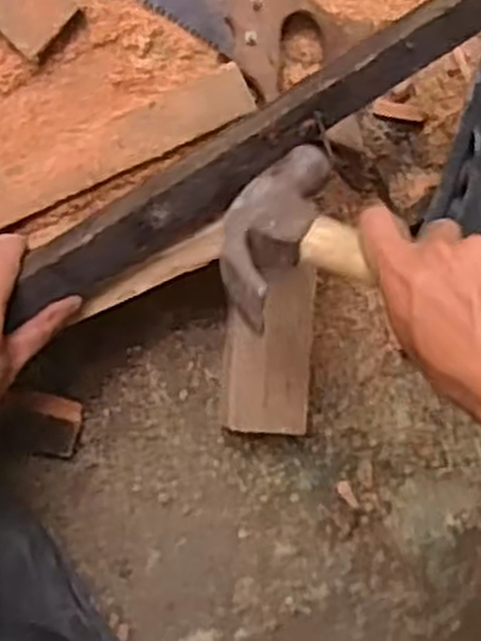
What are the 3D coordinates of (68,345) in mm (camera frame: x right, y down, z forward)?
(-129, 18, 667)

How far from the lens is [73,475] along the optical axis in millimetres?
682

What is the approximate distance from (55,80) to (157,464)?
30.0 cm

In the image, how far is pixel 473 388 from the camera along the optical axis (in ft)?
1.447

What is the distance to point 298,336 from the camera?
0.663m

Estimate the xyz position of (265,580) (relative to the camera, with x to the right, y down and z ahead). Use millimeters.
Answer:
(17, 198, 722)

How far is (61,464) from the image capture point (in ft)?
2.231

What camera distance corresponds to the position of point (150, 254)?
1.908ft

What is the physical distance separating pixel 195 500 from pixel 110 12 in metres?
0.375

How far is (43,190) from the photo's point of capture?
597mm

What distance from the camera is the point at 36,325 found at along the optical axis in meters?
0.560

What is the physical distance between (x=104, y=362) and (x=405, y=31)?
0.322 meters

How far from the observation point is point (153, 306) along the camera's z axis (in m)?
0.676

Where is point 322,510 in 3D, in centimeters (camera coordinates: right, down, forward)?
(6.2, 14.5, 72.4)

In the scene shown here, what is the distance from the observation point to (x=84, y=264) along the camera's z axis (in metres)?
0.561
